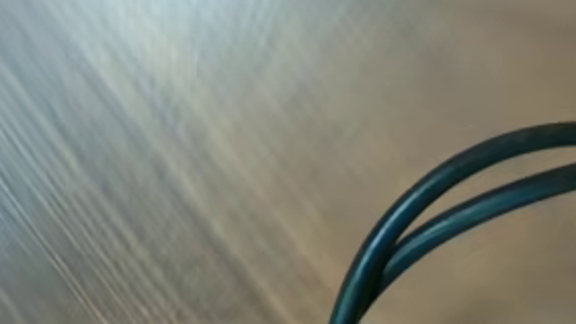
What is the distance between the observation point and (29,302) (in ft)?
0.477

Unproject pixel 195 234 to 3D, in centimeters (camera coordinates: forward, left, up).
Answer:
(14.0, 1.9, -1.5)

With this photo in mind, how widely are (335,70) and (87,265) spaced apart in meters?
0.067

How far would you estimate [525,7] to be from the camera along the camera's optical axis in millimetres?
131

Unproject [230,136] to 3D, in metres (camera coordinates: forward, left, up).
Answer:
(0.140, 0.012, 0.005)

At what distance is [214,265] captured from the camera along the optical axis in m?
0.139

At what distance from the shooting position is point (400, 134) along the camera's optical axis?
0.440ft

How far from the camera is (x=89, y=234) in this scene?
144 millimetres

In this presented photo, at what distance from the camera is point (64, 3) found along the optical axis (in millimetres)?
146

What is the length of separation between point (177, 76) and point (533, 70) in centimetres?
7.3

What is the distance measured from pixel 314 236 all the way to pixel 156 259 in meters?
0.034

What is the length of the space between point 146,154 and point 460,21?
71 millimetres

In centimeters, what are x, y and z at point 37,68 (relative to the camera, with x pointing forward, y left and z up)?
(14.7, 5.4, 2.0)

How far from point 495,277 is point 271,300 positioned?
4.5cm

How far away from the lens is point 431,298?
0.433 feet

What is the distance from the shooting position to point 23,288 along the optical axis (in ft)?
0.479

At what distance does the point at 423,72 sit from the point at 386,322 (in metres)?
0.051

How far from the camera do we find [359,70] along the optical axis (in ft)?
0.446
